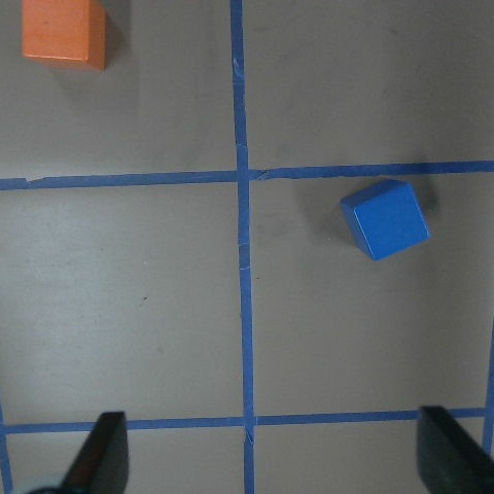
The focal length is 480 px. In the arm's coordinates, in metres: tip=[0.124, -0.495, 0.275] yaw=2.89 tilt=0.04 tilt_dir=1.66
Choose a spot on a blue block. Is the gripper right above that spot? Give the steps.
Blue block: pixel (383, 215)
Where the gripper would land: (245, 269)
Gap right in the image ≈ 0.107 m
Gap up in the image ≈ 0.049 m
Image right, in the arm's axes = (cos(yaw), sin(yaw)) = (cos(2.89), sin(2.89)) = (-0.969, 0.249)
Image up, in the arm's axes = (-sin(yaw), cos(yaw)) = (-0.249, -0.969)
Move = gap right · image right + gap up · image up = 0.107 · (-0.969, 0.249) + 0.049 · (-0.249, -0.969) = (-0.116, -0.021) m
Goal = tip + move = (0.124, -0.495) + (-0.116, -0.021) = (0.008, -0.516) m
Distance to move = √((-0.116)² + (-0.021)²) = 0.118 m
Lined up (within 0.02 m)? 0.118 ≥ 0.02, so no
